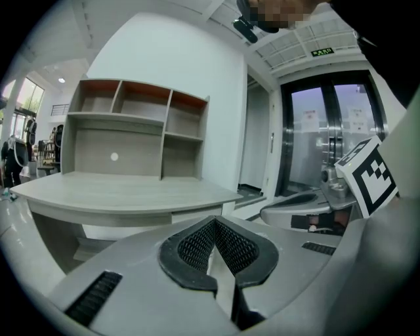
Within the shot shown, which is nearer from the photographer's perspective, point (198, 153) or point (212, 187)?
point (212, 187)

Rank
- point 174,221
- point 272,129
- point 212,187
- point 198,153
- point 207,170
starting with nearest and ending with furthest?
point 174,221, point 212,187, point 198,153, point 207,170, point 272,129

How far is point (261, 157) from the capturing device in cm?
179.4

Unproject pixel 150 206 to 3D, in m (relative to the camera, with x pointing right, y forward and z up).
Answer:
(-0.172, 0.245, -0.110)

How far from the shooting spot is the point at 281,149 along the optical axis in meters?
1.573

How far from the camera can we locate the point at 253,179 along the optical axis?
6.378 feet

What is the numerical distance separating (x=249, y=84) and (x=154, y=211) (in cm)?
265.0

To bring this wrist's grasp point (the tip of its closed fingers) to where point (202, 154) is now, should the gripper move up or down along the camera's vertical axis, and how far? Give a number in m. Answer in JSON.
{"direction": "up", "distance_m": 0.135}

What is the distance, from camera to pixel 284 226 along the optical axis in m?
0.099

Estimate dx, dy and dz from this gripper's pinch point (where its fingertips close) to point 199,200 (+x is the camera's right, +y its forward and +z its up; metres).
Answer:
(-0.050, 0.217, -0.064)

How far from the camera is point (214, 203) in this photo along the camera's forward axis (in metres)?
0.331

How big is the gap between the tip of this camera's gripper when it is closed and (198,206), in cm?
20.9

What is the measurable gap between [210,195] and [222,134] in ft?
2.006

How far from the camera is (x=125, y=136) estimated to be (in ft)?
1.547

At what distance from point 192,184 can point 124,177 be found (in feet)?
1.296

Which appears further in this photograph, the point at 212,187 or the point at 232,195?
the point at 212,187

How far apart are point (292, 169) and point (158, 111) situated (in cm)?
211.0

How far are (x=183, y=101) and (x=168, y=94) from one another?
4.57 inches

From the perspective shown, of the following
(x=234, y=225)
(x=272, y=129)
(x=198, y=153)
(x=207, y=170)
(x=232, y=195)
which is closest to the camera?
(x=234, y=225)

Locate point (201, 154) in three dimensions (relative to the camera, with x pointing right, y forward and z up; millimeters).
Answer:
(-69, 648, 82)

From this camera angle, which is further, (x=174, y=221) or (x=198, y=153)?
(x=198, y=153)

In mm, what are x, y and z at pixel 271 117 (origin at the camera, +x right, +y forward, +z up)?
(1056, 1498, 870)

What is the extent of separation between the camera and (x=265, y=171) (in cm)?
162.1

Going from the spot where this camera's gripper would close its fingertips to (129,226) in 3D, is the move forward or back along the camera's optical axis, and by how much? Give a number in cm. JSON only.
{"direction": "forward", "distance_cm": 11.8}

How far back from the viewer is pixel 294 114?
1.418 meters

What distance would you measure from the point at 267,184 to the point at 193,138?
154.0 centimetres

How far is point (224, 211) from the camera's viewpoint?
1003 mm
